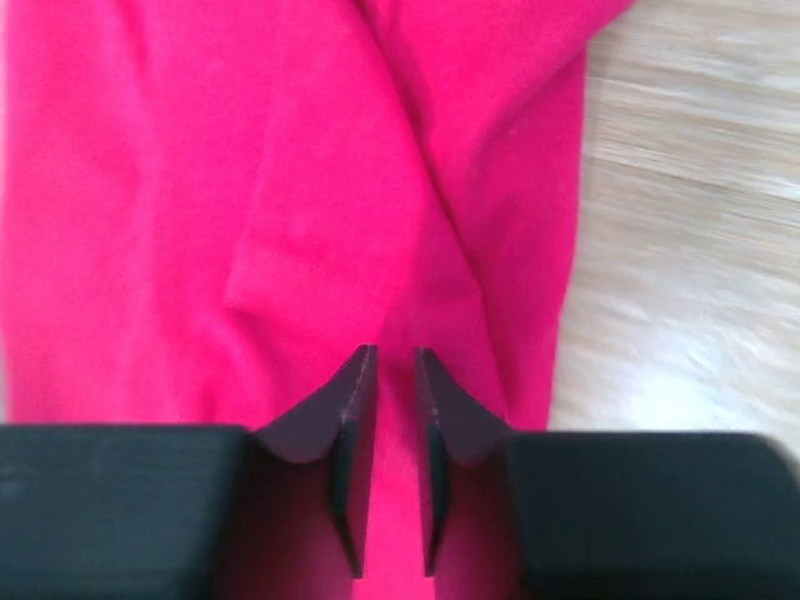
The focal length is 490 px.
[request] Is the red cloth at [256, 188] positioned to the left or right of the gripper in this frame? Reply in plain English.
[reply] left
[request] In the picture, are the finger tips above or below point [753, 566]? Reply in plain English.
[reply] In the picture, the finger tips are above point [753, 566].
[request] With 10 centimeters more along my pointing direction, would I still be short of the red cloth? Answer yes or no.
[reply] No.
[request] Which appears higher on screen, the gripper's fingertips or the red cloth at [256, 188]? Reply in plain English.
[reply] In the frame, the red cloth at [256, 188] appears higher than the gripper's fingertips.
